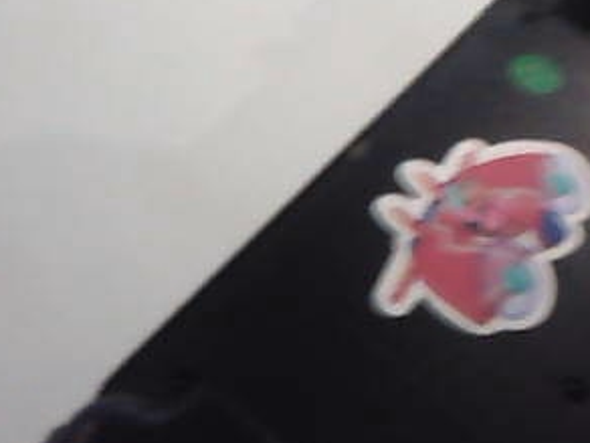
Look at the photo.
### Tell me the distance from the viewpoint to the surface at (17,316). Use millimeters.
165 mm

### Tell me the distance from the viewpoint to the reddish sticker at (487,233). Use millimeters.
158 mm

### Which one's further back, the surface at (132,33) or the surface at (106,306)?
the surface at (132,33)

